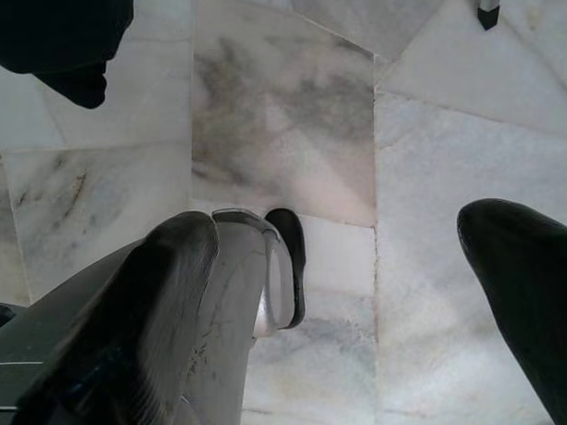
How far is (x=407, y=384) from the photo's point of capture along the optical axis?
2.024ft

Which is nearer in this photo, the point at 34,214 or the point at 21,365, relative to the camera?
the point at 21,365

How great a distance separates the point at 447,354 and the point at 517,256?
2.033 ft

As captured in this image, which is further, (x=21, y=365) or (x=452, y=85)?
(x=452, y=85)

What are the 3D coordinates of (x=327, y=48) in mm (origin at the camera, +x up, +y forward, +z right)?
(269, 611, 72)

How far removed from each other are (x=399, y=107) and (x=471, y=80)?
122 millimetres

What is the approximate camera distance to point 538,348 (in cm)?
7.4

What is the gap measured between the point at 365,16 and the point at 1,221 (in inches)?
28.46

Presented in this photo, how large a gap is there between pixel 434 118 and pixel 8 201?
74.6 centimetres

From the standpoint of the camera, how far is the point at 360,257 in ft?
2.010

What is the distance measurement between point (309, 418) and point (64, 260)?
50.2 cm

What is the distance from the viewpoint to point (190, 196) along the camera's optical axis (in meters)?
0.630

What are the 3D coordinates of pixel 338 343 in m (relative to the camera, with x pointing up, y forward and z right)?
(-0.218, 0.619, 0.091)

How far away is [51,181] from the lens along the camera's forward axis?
650 mm

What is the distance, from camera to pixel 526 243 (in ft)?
0.249

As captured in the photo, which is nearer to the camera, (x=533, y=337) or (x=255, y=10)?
(x=533, y=337)

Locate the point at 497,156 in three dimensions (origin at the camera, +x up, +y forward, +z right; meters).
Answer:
(0.089, 0.601, 0.345)

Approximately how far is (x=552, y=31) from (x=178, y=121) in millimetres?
622

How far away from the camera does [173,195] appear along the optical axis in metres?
0.632

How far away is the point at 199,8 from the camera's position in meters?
0.624

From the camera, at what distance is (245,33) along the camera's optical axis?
619mm
